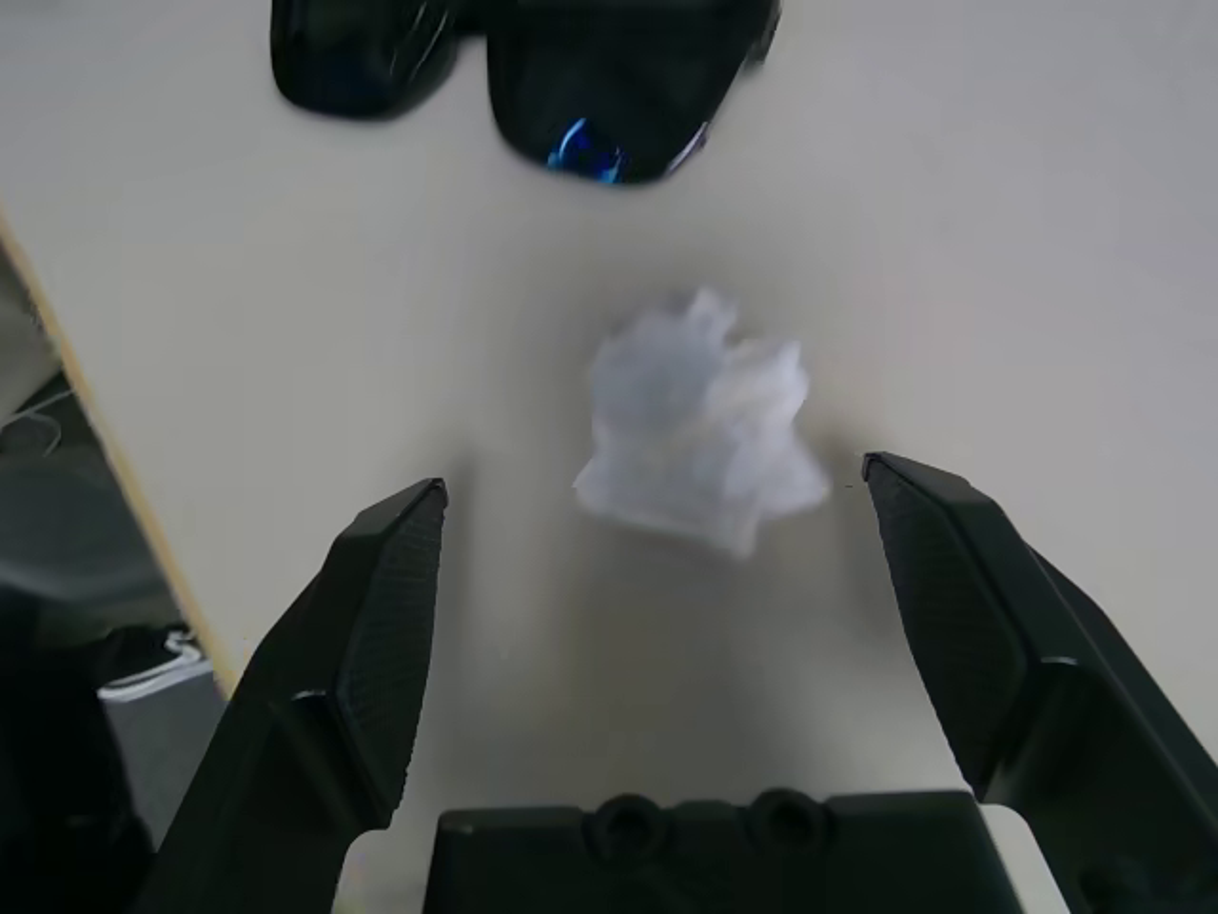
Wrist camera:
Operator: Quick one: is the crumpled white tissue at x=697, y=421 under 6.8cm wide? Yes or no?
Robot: yes
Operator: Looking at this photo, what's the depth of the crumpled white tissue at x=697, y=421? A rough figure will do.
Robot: approx. 16cm
